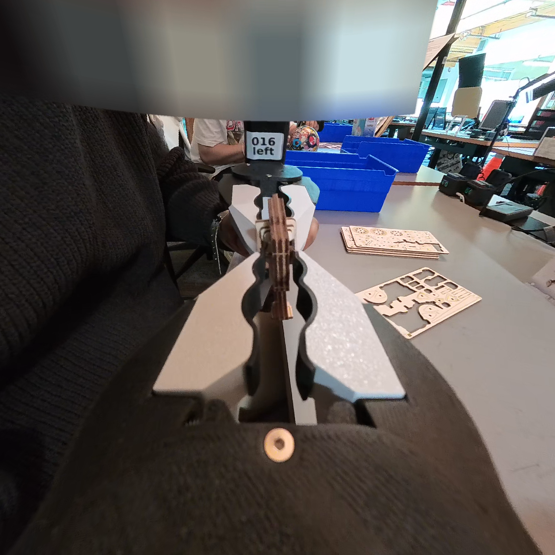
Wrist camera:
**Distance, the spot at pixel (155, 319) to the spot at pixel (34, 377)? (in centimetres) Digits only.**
11.5

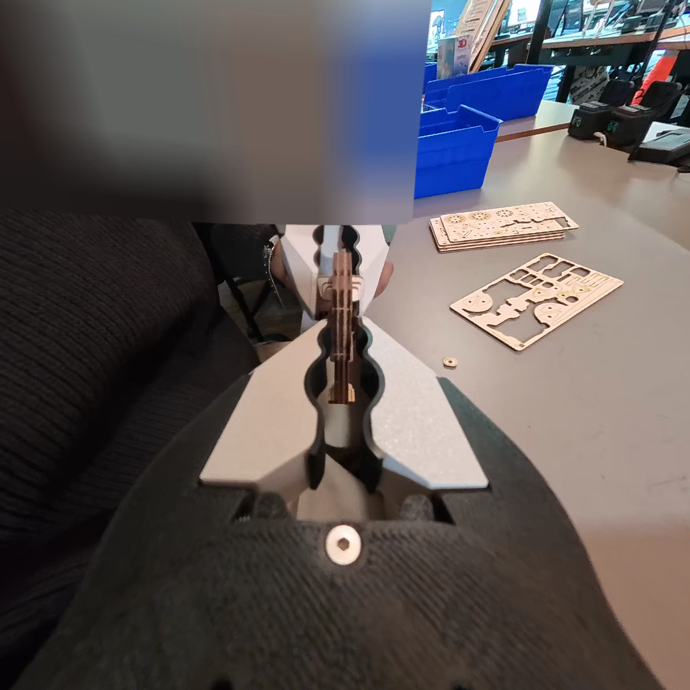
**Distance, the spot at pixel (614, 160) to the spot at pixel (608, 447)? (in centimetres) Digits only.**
63.4

